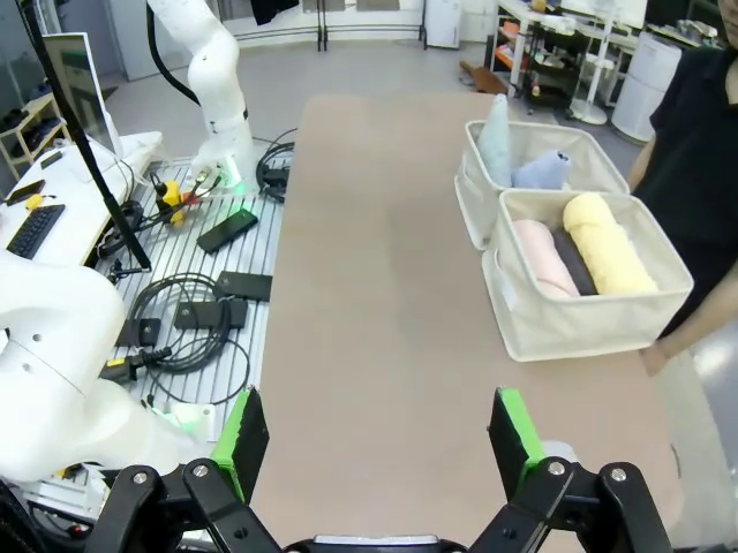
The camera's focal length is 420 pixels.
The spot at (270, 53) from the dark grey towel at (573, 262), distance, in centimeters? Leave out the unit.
410.4
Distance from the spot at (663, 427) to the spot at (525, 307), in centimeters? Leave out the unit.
30.7
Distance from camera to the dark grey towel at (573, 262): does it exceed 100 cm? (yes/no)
No
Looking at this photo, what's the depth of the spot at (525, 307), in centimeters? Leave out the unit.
52.8
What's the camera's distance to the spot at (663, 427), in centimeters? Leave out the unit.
50.0
